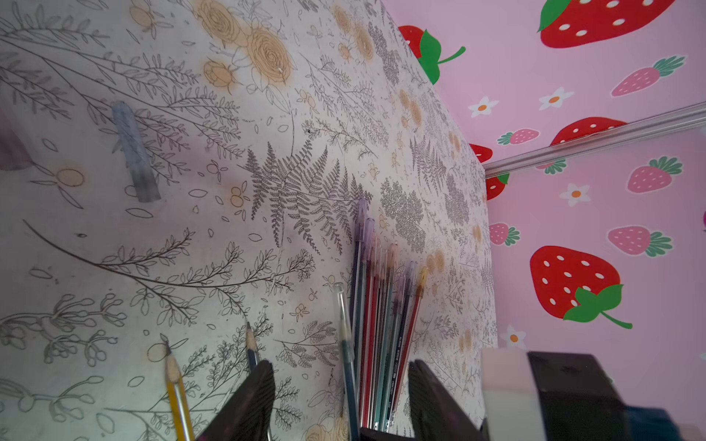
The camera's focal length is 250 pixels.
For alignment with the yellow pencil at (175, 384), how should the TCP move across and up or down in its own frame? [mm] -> 90 millimeters left, 40 millimeters down.
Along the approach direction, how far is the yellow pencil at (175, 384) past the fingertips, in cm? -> 1.9 centimeters.
